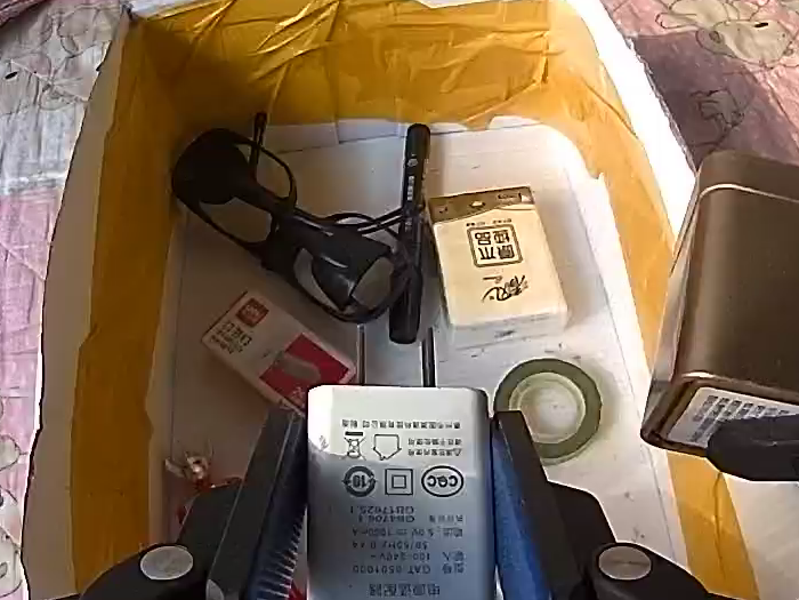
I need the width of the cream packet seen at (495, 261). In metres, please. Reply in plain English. Measured across, the cream packet seen at (495, 261) comes to 0.055 m.
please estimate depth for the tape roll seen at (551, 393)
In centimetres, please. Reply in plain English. The distance between the lens and the tape roll seen at (551, 393) is 31.2 cm.
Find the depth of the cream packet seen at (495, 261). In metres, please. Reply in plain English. The range from the camera to the cream packet seen at (495, 261) is 0.327 m.
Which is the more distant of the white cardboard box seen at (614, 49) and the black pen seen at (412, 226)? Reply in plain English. Out of the white cardboard box seen at (614, 49) and the black pen seen at (412, 226), the one further from the camera is the black pen.
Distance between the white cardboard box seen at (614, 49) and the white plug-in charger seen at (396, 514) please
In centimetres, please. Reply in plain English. The real-world distance between the white cardboard box seen at (614, 49) and the white plug-in charger seen at (396, 514) is approximately 23.5 cm.
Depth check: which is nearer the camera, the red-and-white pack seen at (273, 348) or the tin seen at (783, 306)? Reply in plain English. Between the red-and-white pack seen at (273, 348) and the tin seen at (783, 306), the one closer to the camera is the tin.
